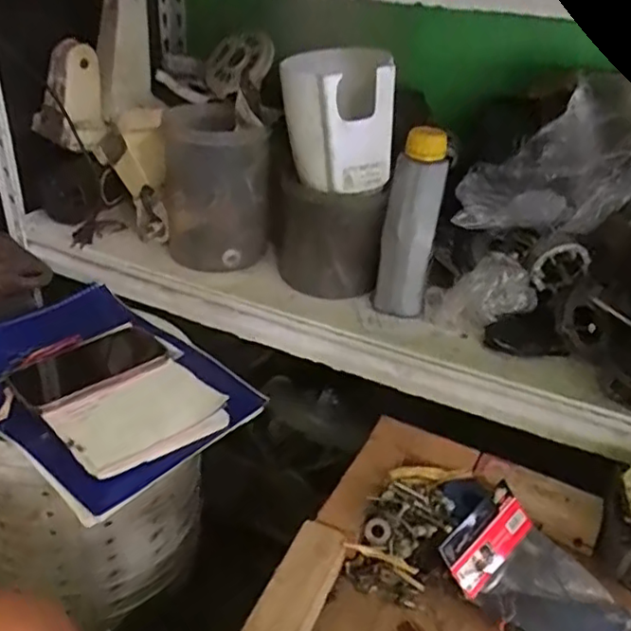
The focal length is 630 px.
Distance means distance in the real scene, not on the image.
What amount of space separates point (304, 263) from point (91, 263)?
0.30m

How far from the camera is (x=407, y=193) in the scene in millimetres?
691

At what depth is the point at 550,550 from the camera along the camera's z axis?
0.56 metres

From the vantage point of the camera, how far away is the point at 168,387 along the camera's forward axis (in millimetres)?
668

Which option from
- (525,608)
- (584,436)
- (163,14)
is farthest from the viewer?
(163,14)

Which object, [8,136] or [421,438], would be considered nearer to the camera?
[421,438]

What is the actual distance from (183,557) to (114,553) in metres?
0.11

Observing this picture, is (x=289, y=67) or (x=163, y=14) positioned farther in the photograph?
(x=163, y=14)

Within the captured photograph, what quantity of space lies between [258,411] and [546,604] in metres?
0.34

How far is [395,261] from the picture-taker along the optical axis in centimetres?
71.6

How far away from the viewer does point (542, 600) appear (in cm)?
52.4

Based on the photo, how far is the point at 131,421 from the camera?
63.3 centimetres

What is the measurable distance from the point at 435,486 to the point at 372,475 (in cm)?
5.9

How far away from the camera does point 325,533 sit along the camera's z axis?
53.1 centimetres

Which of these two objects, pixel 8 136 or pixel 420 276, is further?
pixel 8 136

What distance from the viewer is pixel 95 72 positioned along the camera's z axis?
897 mm

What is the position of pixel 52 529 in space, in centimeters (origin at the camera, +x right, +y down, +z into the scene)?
(-26.8, 21.8, 64.1)

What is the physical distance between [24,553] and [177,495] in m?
0.17

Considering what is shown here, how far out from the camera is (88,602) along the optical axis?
72.9 centimetres

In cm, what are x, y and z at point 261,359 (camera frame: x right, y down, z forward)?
(-8.4, 6.8, 97.6)

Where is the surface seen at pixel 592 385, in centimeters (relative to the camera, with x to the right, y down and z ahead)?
(28.6, 7.2, 65.1)

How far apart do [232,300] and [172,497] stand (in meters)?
0.23

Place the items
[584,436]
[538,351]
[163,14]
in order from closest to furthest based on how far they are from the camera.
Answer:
[584,436]
[538,351]
[163,14]
